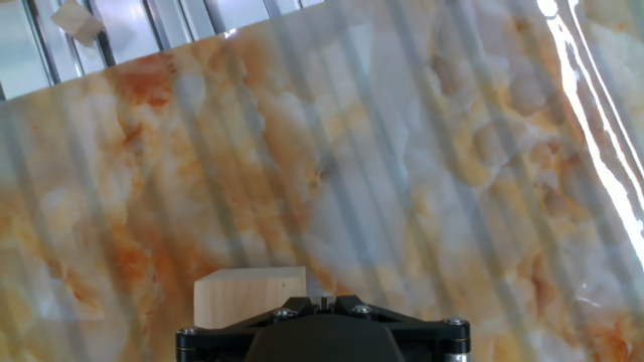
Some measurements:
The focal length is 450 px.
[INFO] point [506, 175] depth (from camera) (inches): 12.4
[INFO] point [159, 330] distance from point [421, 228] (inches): 7.5
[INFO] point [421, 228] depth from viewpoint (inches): 12.3
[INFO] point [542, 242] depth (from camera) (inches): 12.3
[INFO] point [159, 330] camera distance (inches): 12.1
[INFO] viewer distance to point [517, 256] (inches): 12.3
